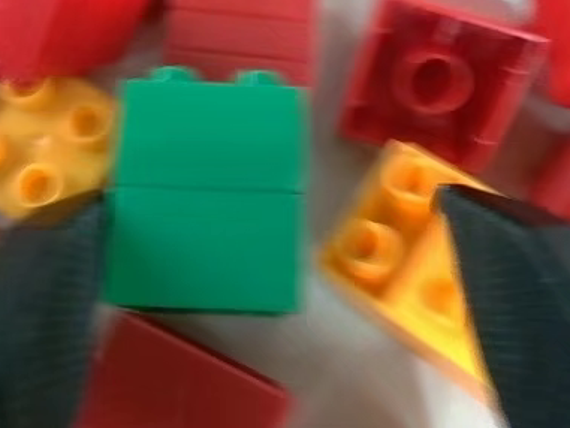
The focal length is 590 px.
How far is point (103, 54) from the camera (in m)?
0.122
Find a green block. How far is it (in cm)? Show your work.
Pixel: (190, 249)
Opposite edges: (110, 247), (301, 254)
Size in the image = √((301 − 110)² + (254 − 247)²) = 191 px
Actual size ≈ 3.1 cm
Distance = focal length × actual size / size in the image = 590 × 3.1 / 191 = 9.6 cm
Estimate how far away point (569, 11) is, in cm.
10.5
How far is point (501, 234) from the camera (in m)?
0.079
